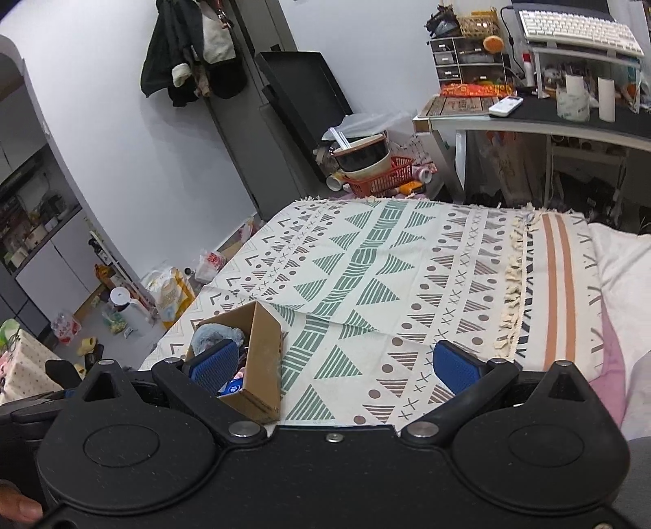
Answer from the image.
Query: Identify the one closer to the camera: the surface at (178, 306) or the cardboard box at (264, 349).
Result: the cardboard box at (264, 349)
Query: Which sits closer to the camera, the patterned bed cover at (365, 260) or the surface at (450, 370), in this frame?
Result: the surface at (450, 370)
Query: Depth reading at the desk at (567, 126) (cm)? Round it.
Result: 44 cm
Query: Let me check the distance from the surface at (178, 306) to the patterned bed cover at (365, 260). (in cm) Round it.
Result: 119 cm
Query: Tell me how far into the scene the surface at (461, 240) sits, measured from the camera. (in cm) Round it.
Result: 60 cm
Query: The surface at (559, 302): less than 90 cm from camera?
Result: yes
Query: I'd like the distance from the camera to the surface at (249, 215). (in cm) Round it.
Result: 198 cm
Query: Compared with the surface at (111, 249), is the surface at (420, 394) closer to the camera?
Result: yes
